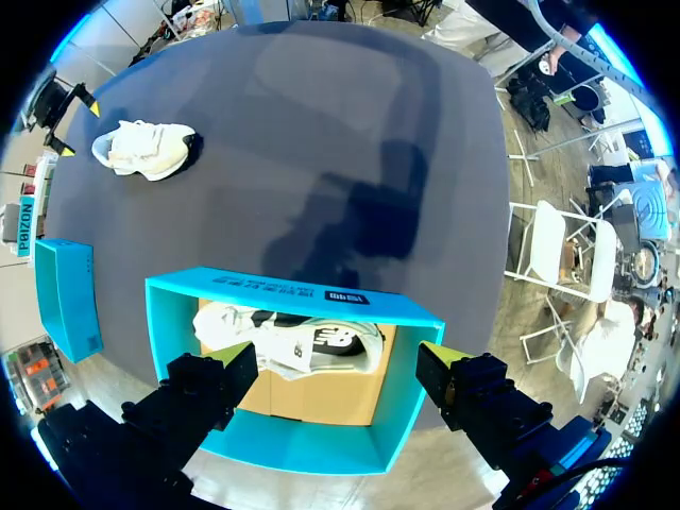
Report the depth value at pixel (190, 304). Use centimetres. Return JSON.
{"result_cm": 32.1}

I want to know how far pixel (384, 84) is from pixel (230, 430). Use centimetres. Return JSON.
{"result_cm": 73.0}

Assess if pixel (516, 310) is at a larger distance from the camera than pixel (302, 193). Return JSON.
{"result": true}

How far off is pixel (384, 84) from whoever took this picture in centimetres? Return JSON.
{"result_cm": 34.2}

How far off is pixel (359, 444) from pixel (415, 104) in centimetres? Return JSON.
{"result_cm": 67.0}

